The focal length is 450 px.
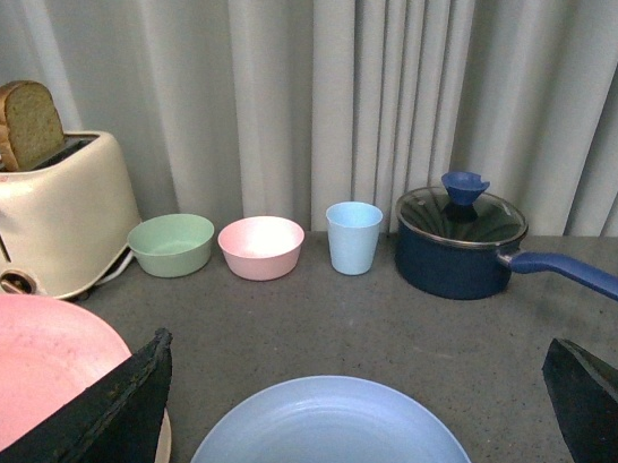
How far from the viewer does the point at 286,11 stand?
0.577 metres

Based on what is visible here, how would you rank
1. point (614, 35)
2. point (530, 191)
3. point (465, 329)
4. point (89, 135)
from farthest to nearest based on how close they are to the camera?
point (530, 191) → point (89, 135) → point (614, 35) → point (465, 329)

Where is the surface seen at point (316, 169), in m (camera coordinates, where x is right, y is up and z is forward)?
(0.011, 0.093, 0.680)

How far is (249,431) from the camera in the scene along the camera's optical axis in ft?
1.247

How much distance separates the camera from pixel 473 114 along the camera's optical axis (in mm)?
658

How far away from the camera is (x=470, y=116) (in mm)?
658

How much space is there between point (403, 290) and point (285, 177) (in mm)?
244

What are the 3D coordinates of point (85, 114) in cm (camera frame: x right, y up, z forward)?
(-31.5, 16.4, 64.6)

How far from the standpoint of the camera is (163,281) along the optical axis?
600mm

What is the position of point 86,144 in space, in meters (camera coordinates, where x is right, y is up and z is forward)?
(-0.294, 0.115, 0.605)

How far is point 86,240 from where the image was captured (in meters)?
0.556

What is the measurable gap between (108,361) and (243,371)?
0.142 m

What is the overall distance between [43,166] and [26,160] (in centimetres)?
2.6

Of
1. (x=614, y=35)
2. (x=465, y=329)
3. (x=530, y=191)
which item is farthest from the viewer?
(x=530, y=191)

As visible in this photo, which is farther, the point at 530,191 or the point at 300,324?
the point at 530,191

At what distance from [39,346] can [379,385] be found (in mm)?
300

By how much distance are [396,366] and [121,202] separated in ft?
1.436

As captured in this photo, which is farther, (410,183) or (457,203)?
(410,183)

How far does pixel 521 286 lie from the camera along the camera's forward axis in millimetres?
588

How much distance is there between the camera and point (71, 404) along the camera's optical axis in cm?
7.5

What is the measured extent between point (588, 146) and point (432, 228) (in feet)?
0.920

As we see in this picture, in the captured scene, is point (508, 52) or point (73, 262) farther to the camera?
point (508, 52)

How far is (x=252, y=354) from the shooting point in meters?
0.481
